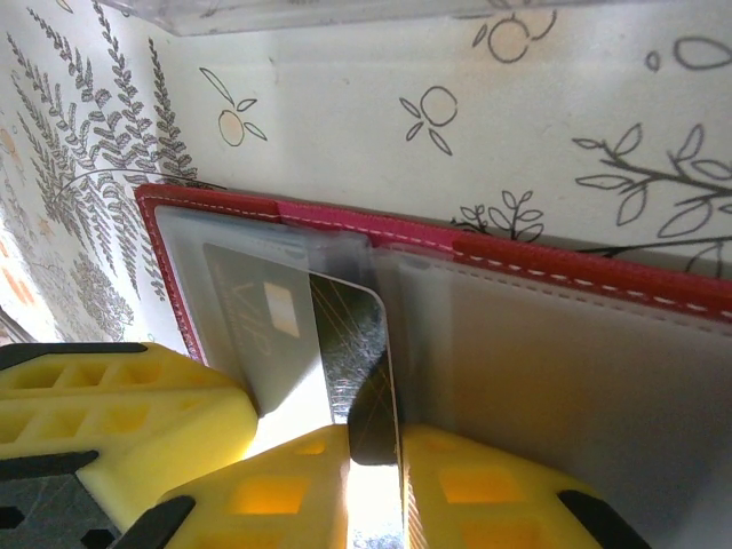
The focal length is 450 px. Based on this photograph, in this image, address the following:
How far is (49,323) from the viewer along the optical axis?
1.123 feet

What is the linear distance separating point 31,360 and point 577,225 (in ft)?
0.447

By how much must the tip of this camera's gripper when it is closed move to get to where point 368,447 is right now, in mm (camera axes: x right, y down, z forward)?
(-1, 1, 2)

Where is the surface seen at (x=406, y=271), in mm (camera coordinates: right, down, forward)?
(6, 0, 75)

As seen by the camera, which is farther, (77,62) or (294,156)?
(77,62)

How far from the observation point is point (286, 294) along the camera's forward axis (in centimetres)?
9.3

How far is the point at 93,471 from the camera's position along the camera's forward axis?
8.7 cm

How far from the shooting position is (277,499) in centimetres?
7.2

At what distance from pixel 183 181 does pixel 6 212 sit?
0.236 m

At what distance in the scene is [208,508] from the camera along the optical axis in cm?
6.0

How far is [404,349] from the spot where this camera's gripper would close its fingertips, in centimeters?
2.4

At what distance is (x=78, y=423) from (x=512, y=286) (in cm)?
10.0

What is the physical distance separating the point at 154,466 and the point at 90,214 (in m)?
0.122

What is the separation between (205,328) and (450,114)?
9.6 cm

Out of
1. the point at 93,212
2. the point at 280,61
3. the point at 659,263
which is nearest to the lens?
the point at 659,263

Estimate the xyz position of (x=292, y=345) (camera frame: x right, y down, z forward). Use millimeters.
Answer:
(-17, 16, 100)

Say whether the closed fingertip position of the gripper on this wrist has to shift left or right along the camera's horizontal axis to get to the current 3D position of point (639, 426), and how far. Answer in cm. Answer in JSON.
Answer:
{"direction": "right", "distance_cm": 3.6}

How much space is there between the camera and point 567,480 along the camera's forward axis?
0.214 ft

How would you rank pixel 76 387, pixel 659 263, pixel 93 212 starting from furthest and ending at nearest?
pixel 93 212 → pixel 76 387 → pixel 659 263

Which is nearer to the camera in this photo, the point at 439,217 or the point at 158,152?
the point at 439,217

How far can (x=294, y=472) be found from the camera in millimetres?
71

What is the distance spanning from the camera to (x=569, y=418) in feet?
0.224

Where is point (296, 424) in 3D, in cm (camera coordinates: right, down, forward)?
(-1.9, 3.9, 11.4)

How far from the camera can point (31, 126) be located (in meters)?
0.178

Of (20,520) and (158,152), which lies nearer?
(20,520)

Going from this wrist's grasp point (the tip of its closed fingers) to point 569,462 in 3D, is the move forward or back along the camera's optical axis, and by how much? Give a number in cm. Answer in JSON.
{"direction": "back", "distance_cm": 2.1}
